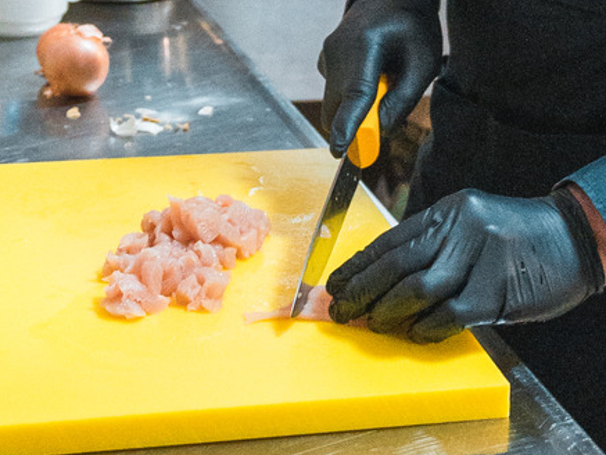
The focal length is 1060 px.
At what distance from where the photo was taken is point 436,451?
91 centimetres

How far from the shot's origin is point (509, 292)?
1.02 m

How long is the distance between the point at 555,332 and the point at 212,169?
0.53 metres

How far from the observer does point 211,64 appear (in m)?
1.87

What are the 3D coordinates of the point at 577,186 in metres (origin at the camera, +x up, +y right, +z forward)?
(0.04, 0.27, 1.06)

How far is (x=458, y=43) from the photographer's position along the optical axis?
1528mm

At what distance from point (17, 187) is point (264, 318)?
0.42m

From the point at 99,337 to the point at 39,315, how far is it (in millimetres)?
76

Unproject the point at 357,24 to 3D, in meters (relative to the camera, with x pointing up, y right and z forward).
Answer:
(0.26, 0.07, 1.38)

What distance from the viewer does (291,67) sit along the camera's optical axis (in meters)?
2.13

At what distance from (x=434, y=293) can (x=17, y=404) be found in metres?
0.38

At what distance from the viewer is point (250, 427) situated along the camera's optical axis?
917 mm

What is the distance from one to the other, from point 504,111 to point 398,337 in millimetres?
559

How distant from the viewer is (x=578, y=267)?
1039mm

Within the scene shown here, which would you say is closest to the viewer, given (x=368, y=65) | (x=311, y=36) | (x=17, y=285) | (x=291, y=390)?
(x=291, y=390)

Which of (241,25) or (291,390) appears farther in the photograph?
(241,25)

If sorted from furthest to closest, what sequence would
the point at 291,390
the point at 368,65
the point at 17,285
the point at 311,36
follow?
the point at 311,36, the point at 368,65, the point at 17,285, the point at 291,390

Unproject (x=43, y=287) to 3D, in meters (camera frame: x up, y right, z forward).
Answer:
(-0.06, -0.26, 1.10)

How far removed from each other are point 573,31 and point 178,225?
57 centimetres

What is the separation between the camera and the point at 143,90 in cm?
174

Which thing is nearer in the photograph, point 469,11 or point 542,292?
point 542,292

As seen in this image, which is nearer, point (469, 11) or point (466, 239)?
point (466, 239)

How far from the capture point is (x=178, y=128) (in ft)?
5.23
